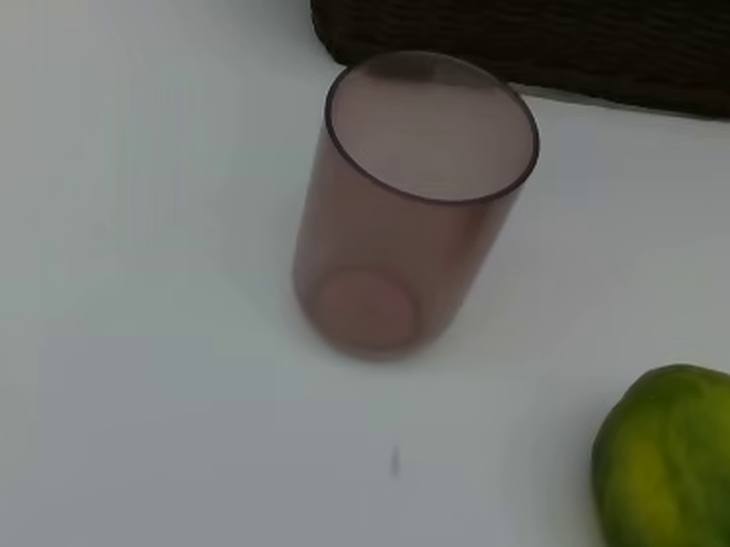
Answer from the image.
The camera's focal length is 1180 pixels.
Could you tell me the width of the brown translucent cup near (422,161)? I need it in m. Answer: 0.063 m.
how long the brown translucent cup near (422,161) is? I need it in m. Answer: 0.108 m.
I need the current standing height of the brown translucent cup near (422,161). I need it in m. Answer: 0.097 m.
